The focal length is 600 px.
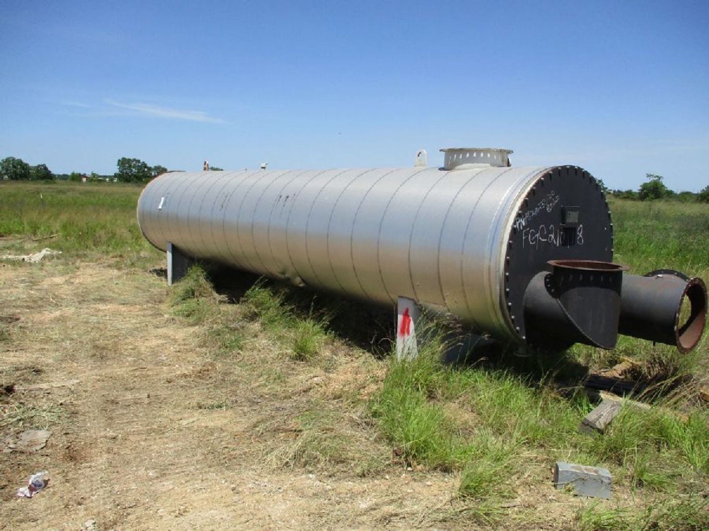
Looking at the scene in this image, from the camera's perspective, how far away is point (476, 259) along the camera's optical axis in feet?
16.5

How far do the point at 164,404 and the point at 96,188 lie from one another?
5311 centimetres

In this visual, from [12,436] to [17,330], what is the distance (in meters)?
3.35

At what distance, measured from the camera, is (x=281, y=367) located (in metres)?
6.30

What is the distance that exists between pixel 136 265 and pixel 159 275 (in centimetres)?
113

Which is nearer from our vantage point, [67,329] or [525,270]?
[525,270]

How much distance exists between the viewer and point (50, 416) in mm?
4918

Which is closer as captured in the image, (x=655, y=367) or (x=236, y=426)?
(x=236, y=426)

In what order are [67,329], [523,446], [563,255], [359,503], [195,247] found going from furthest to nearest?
[195,247] → [67,329] → [563,255] → [523,446] → [359,503]

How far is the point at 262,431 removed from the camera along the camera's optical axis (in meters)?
4.65

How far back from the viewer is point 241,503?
3.63 metres

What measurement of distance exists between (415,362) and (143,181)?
69280 millimetres

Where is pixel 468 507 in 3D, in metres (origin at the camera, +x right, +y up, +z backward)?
(0.67, -1.42, -3.52)

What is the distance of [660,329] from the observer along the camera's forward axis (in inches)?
193

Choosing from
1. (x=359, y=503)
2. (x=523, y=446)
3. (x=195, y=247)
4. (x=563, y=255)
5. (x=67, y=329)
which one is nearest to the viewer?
(x=359, y=503)

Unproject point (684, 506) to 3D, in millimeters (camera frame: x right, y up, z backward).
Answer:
(1888, -1382, -3430)

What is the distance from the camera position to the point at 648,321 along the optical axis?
4.95 m

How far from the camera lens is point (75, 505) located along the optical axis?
3.64 metres

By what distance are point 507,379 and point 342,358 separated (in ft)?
6.71

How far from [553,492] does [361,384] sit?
2.18 metres

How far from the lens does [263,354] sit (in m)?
6.70

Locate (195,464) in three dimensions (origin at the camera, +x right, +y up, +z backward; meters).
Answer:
(-1.10, -1.39, -4.18)
